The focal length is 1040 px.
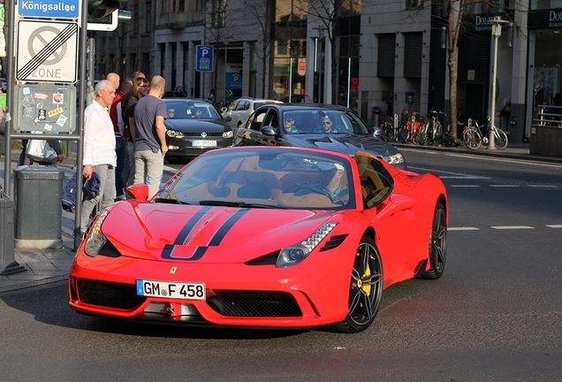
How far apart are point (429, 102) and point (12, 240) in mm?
36264

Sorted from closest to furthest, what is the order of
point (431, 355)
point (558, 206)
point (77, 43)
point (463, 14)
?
1. point (431, 355)
2. point (77, 43)
3. point (558, 206)
4. point (463, 14)

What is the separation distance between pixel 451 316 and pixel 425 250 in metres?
1.23

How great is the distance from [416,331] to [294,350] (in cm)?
105

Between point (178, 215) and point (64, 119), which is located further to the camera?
point (64, 119)

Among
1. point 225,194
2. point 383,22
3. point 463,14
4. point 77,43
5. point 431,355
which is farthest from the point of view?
point 383,22

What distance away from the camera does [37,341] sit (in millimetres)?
6555

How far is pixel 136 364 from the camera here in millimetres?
5926

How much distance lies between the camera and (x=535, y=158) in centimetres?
2922

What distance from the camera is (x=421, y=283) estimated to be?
29.6 ft

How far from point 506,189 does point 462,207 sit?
343cm

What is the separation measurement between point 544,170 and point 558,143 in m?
5.52

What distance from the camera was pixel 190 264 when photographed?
630 centimetres

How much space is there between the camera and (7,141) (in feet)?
33.2

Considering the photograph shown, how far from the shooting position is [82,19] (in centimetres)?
1016

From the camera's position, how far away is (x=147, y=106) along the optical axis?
12.2 metres

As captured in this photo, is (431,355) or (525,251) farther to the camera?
(525,251)

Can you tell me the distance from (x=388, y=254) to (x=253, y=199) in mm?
1105

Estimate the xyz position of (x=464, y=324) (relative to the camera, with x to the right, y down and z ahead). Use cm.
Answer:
(128, 93, 728)

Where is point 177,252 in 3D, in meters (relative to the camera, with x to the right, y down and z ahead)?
(-0.64, 0.38, 6.42)

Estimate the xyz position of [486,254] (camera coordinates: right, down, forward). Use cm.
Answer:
(214, 66, 1081)

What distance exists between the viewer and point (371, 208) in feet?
24.8

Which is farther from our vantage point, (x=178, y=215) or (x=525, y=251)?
(x=525, y=251)
